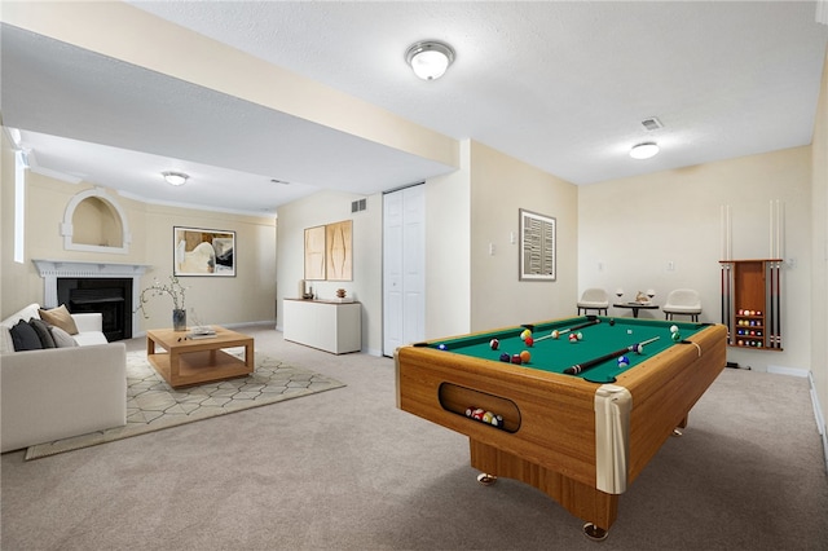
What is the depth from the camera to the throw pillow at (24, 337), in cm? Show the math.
Edge pixels: (21, 319), (29, 350)
Actual size across the line of sight: about 21.9 cm
Size in the image = sqrt((29 - 21)^2 + (350 - 319)^2) = 32 px
Focal length: about 380 px
Distance = focal length * actual size / size in the image = 380 * 21.9 / 32 = 260.1 cm
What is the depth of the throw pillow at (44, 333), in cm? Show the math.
Edge pixels: (35, 318), (52, 348)
Actual size across the line of sight: about 24.3 cm
Size in the image = sqrt((52 - 35)^2 + (348 - 318)^2) = 34 px
Distance = focal length * actual size / size in the image = 380 * 24.3 / 34 = 271.6 cm
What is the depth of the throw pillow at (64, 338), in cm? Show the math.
Edge pixels: (49, 326), (77, 345)
Actual size across the line of sight: about 25.9 cm
Size in the image = sqrt((77 - 49)^2 + (345 - 326)^2) = 34 px
Distance = focal length * actual size / size in the image = 380 * 25.9 / 34 = 289.5 cm
